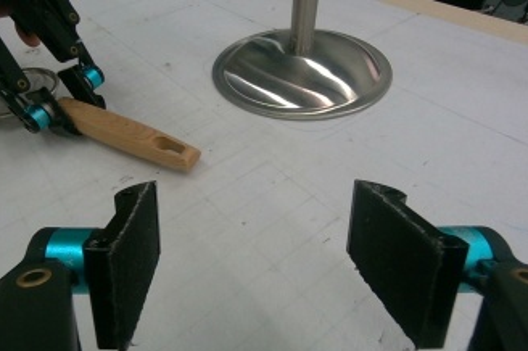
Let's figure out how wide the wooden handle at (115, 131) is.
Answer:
0.020 m
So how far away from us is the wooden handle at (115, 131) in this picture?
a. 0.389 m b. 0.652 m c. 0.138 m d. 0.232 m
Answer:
d
